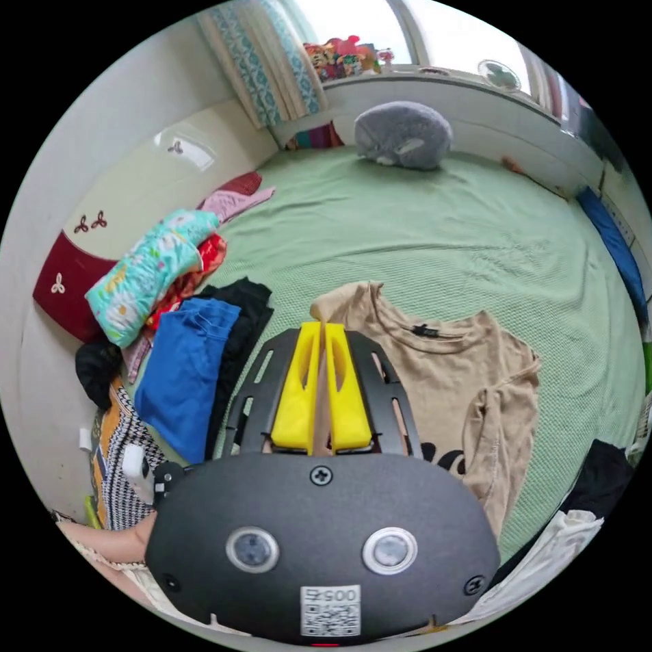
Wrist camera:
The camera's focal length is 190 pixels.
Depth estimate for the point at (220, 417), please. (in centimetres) The distance between the lens and the point at (220, 417) is 30.7 cm.
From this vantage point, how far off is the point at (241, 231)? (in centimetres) The range from the camera to the point at (241, 231) is 64.0 cm.
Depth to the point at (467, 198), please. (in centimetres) Measured from the camera, the point at (467, 198) is 43.8 cm away.
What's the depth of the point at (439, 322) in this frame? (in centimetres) The estimated depth of the point at (439, 322) from the camera is 28.3 cm.
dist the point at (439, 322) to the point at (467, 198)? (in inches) Taking depth into account, the point at (439, 322) and the point at (467, 198) are 20.5 in apart.
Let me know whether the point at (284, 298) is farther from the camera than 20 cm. yes
